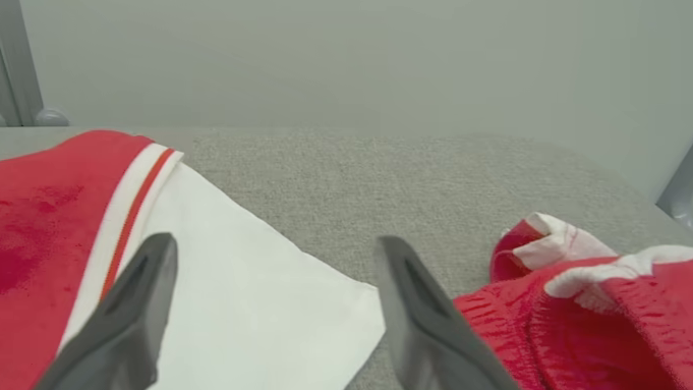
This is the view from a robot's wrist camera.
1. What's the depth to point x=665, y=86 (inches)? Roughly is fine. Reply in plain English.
Point x=665, y=86 is at a depth of 30 in.
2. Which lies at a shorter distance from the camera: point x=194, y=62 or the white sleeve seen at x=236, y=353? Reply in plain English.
Between point x=194, y=62 and the white sleeve seen at x=236, y=353, the one that comes first in depth is the white sleeve seen at x=236, y=353.
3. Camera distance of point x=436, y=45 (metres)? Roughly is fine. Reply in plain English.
Looking through the camera, point x=436, y=45 is about 0.64 m away.
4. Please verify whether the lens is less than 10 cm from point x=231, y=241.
no
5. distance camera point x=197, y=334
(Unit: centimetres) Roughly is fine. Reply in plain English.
The range from the camera to point x=197, y=334 is 18 cm.
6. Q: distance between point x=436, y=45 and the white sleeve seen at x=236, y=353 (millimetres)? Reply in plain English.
A straight line from point x=436, y=45 to the white sleeve seen at x=236, y=353 would be 536 mm long.
